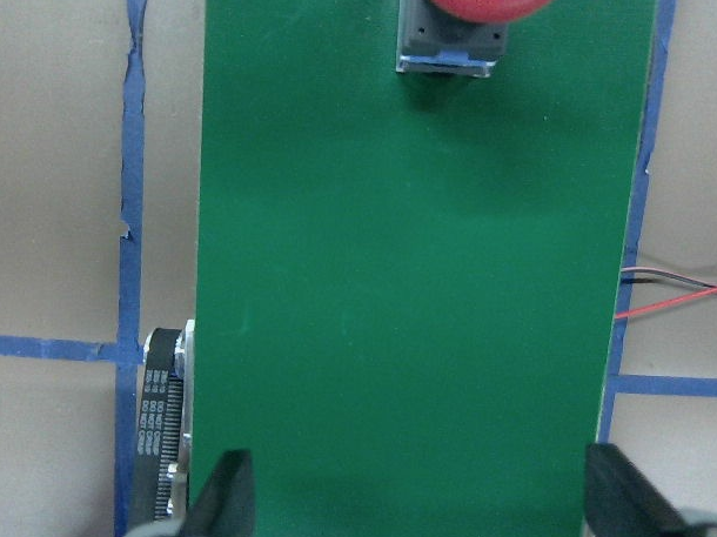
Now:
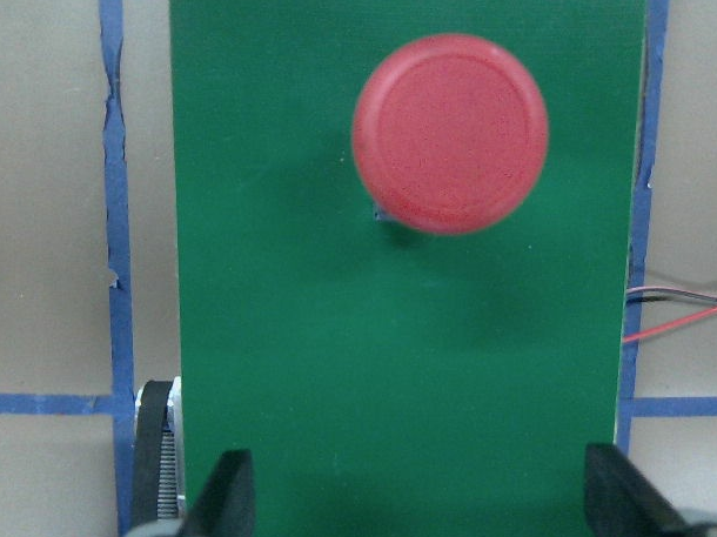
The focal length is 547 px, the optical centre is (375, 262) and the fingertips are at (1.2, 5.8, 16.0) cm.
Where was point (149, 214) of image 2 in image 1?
[165, 167]
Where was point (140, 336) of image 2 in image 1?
[148, 287]
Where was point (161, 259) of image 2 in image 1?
[173, 213]
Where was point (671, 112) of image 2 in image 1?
[673, 102]
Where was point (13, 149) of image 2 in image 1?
[33, 97]
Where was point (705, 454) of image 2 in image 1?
[684, 433]
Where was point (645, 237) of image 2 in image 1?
[640, 220]
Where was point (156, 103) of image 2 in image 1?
[177, 61]
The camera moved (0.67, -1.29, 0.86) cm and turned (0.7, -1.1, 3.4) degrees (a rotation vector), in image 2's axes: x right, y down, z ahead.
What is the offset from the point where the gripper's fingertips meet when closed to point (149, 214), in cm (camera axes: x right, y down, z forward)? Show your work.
In image 1: (165, 167)
Lens distortion: small
With the camera's turn undone = (165, 167) rotated by (-0.7, 1.1, -3.4) degrees = (172, 187)
Disparity in y = 187 − 214 = -27 px
Pixels from centre = 187 − 262 = -75 px
Depth = (focal length × move down − pixels from centre × move ahead) ÷ disparity = (547 × (-1.29) − (-75) × 0.86) ÷ (-27) = (-705.63 − (-64.5)) ÷ (-27) = -641.13 ÷ (-27) = 23.7 cm
Right of the camera = (x − centre x) × depth ÷ focal length = (149 − 375) × 23.7 ÷ 547 = -9.8 cm
Down from the camera = (y − centre y) × depth ÷ focal length = (214 − 262) × 23.7 ÷ 547 = -2.1 cm
From the fingertips = (right, down, depth) − fingertips = (-9.8, -2.1, 23.7) − (1.2, 5.8, 16.0) = (-11.0, -7.9, 7.7) cm
Is that point where the fingertips would close? no
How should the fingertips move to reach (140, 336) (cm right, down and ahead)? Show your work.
In image 1: (148, 287)
Lens distortion: small
With the camera's turn undone = (148, 287) rotated by (-0.7, 1.1, -3.4) degrees = (162, 306)
Disparity in y = 306 − 336 = -30 px
Pixels from centre = 306 − 262 = 44 px
Depth = (focal length × move down − pixels from centre × move ahead) ÷ disparity = (547 × (-1.29) − 44 × 0.86) ÷ (-30) = (-705.63 − 37.84) ÷ (-30) = -743.47 ÷ (-30) = 24.8 cm
Right of the camera = (x − centre x) × depth ÷ focal length = (140 − 375) × 24.8 ÷ 547 = -10.7 cm
Down from the camera = (y − centre y) × depth ÷ focal length = (336 − 262) × 24.8 ÷ 547 = 3.4 cm
From the fingertips = (right, down, depth) − fingertips = (-10.7, 3.4, 24.8) − (1.2, 5.8, 16.0) = (-11.9, -2.4, 8.8) cm
Is that point where the fingertips would close? no
